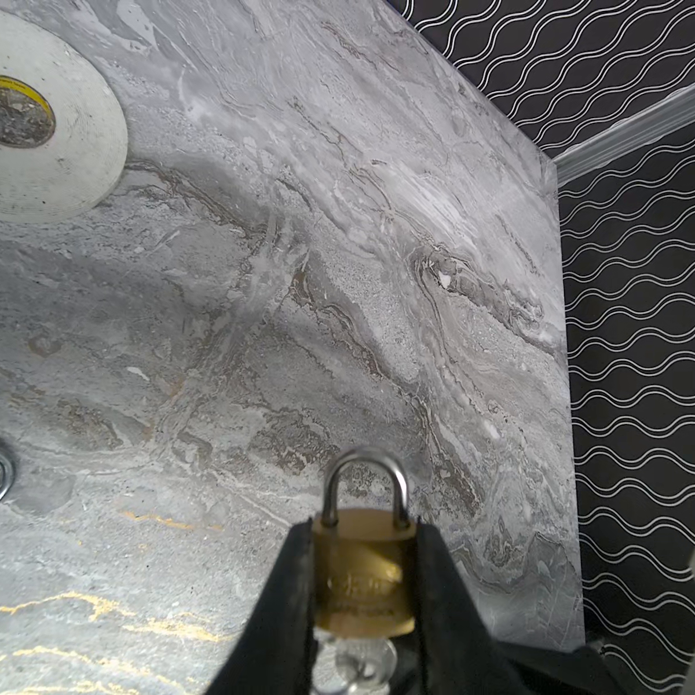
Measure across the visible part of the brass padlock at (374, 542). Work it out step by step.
Physical span ≈ 2.1 cm
Edge pixels: (314, 542), (414, 542)
Span in the image = 414 - 314 = 100 px
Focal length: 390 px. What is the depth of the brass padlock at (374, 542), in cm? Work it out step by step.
Depth = focal length × physical span / span in the image = 390 × 2.1 / 100 = 8.2 cm
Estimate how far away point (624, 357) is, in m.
0.601
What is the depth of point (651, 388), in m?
0.562
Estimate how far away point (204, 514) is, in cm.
26.5
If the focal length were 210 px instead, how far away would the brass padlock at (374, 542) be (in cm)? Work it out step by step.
Depth = focal length × physical span / span in the image = 210 × 2.1 / 100 = 4.4 cm
